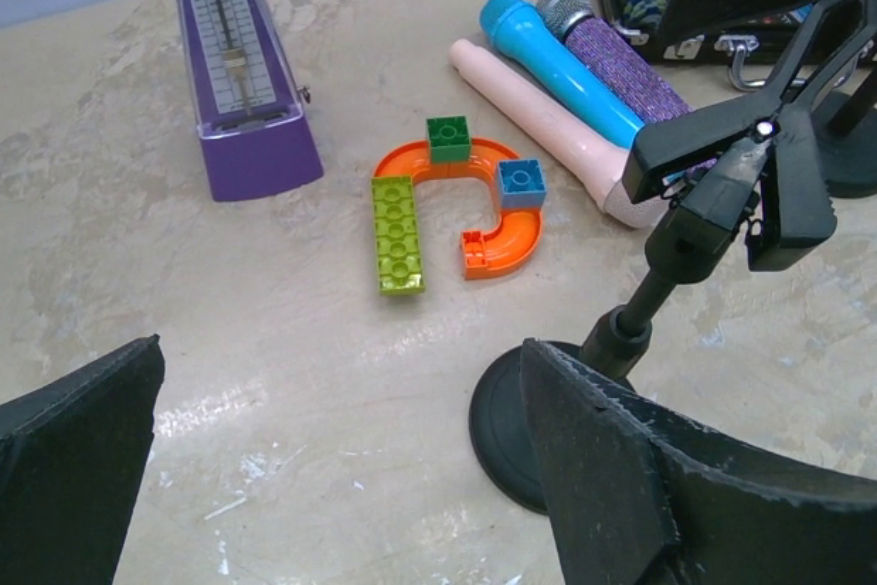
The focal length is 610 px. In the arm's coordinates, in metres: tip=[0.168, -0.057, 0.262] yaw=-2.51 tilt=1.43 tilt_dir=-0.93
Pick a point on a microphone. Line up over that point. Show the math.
Microphone: at (587, 153)
Spot straight below the gripper: (377, 529)
Gap right in the picture ~ 0.162 m
Gap up in the picture ~ 0.254 m
Picture right, in the arm's axes = (cos(yaw), sin(yaw)) = (cos(-2.51), sin(-2.51)) = (-0.807, -0.590)
Picture up, in the arm's axes = (-sin(yaw), cos(yaw)) = (0.590, -0.807)
Move = gap right * picture right + gap up * picture up = 0.162 * (-0.807, -0.590) + 0.254 * (0.590, -0.807) = (0.019, -0.301) m
Goal = tip + move = (0.168, -0.057) + (0.019, -0.301) = (0.187, -0.358) m
Distance to move = sqrt(0.019**2 + (-0.301)**2) = 0.302 m
Already lined up (within 0.02 m)? 0.302 >= 0.02, so no
